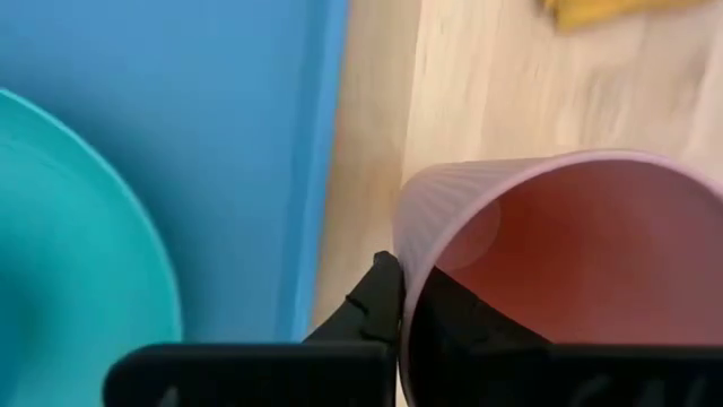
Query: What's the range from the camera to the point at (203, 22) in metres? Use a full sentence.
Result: The point at (203, 22) sits 0.193 m from the camera.
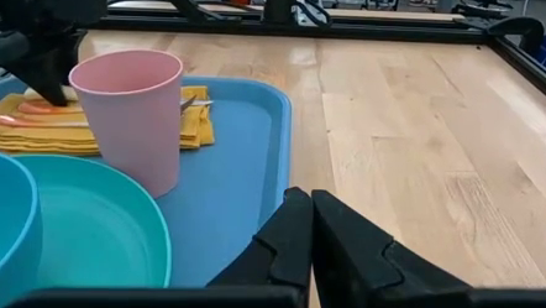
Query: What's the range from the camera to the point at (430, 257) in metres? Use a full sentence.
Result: The point at (430, 257) sits 0.311 m from the camera.
